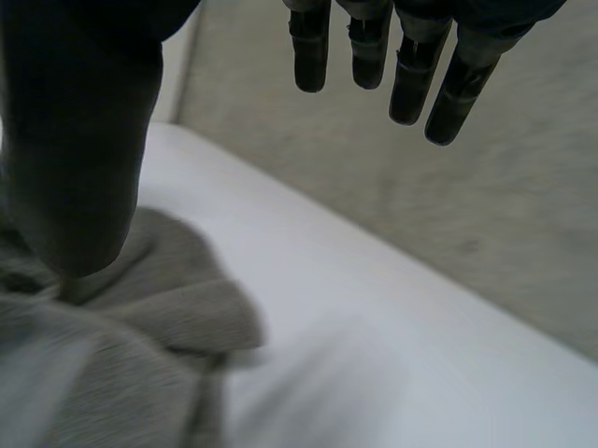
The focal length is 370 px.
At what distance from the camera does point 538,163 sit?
56.6 cm

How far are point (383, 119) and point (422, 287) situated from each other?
0.313 metres

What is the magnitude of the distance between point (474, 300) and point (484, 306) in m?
0.018

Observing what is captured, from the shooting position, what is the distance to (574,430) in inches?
16.60

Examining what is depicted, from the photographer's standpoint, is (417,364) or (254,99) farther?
(254,99)

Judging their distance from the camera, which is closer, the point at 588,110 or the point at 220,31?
the point at 588,110

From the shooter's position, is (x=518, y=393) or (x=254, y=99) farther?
(x=254, y=99)

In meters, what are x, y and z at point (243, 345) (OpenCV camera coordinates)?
(-0.050, 0.120, 0.353)

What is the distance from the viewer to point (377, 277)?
0.579 metres

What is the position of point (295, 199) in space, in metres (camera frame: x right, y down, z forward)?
(0.000, -0.045, 0.765)

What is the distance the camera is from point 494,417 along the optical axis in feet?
1.316

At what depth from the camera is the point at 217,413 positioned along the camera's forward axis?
0.294m

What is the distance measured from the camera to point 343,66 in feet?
2.344

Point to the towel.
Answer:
(121, 345)

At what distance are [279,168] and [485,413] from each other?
1.956ft

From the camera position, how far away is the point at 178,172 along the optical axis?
0.718 m

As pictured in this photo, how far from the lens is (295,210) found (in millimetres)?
715

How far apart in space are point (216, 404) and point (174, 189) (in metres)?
0.434
